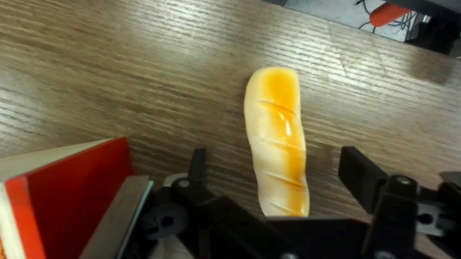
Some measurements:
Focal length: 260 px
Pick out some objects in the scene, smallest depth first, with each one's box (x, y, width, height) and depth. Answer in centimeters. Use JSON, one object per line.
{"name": "toy bread loaf", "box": [244, 67, 65, 150], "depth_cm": 14.2}
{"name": "red cylindrical object", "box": [370, 3, 42, 24], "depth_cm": 16.6}

